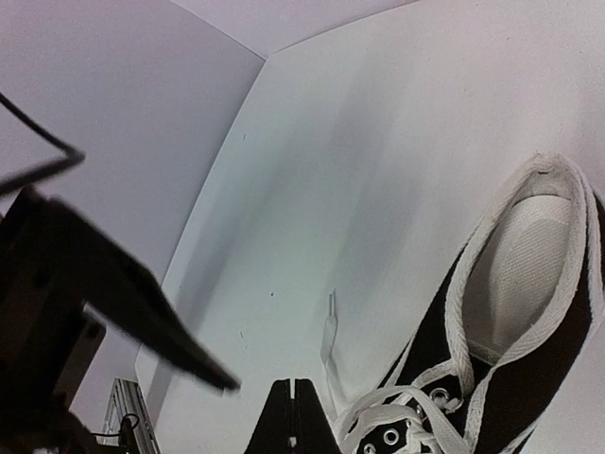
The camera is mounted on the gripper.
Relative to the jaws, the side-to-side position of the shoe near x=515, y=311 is 10.2 cm to the right.
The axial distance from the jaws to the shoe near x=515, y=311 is 3.1 cm.
